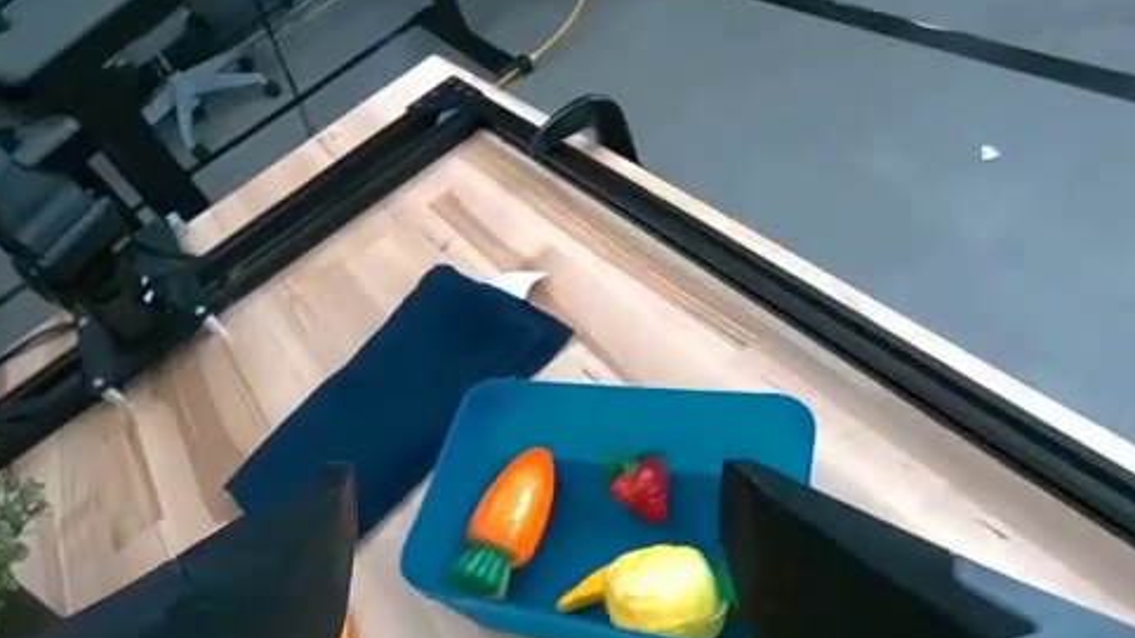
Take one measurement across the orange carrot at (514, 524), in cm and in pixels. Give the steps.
Real size ≈ 3.7 cm
Edges: (479, 506), (540, 537)
Size in pixels = √((540 - 479)² + (537 - 506)²) = 68 px
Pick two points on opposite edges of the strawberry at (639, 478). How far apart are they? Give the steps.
Real size ≈ 3.1 cm
Edges: (639, 457), (639, 516)
Size in pixels = 516 - 457 = 59 px
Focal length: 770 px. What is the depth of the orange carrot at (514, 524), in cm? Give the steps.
Depth = focal length · real size / size in pixels = 770 · 3.7 / 68 = 41.9 cm
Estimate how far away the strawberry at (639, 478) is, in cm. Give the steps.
Depth = focal length · real size / size in pixels = 770 · 3.1 / 59 = 40.5 cm
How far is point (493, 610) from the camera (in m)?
0.36
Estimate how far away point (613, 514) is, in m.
0.42
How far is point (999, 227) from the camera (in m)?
1.47
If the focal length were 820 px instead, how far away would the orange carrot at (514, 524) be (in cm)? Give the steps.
Depth = focal length · real size / size in pixels = 820 · 3.7 / 68 = 44.6 cm
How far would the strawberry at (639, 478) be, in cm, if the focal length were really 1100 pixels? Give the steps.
Depth = focal length · real size / size in pixels = 1100 · 3.1 / 59 = 57.8 cm
